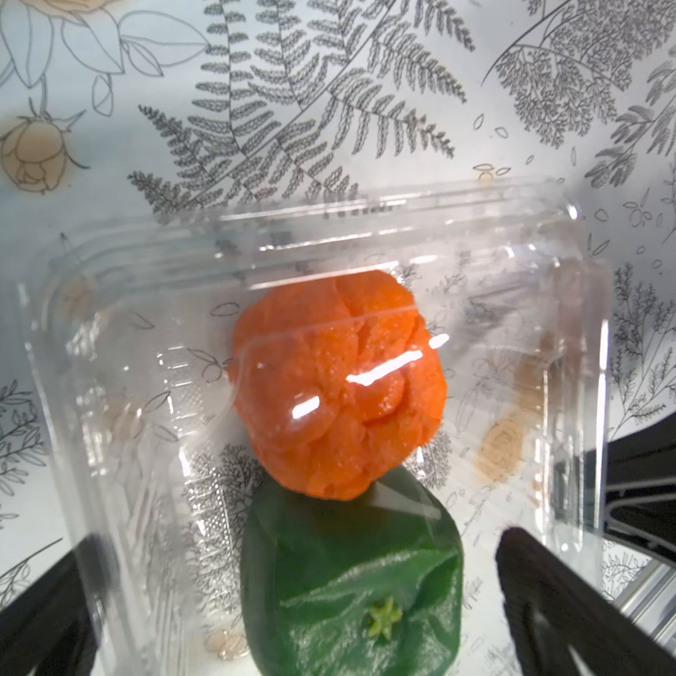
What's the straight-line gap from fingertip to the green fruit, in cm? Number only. 1.7
